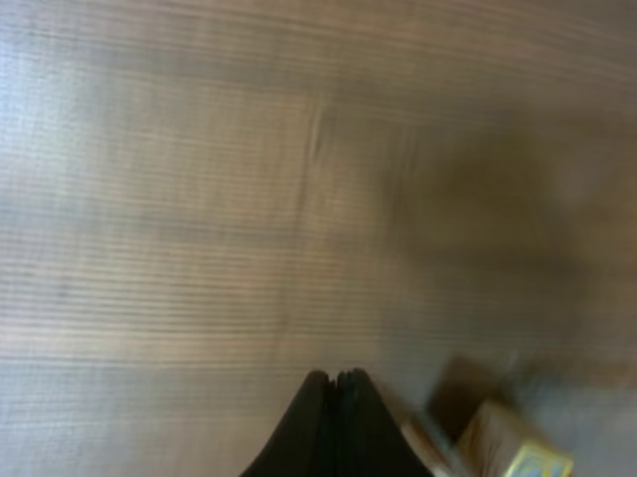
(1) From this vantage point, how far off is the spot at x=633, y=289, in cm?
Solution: Approx. 19.2 cm
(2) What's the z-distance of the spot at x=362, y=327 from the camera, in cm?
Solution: Approx. 17.1 cm
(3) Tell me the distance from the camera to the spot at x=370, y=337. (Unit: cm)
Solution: Approx. 17.2 cm
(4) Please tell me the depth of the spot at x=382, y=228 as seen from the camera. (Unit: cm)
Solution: Approx. 16.3 cm
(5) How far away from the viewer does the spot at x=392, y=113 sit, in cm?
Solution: Approx. 15.5 cm
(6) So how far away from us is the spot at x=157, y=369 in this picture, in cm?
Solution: Approx. 16.0 cm
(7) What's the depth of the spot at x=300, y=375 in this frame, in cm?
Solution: Approx. 17.0 cm
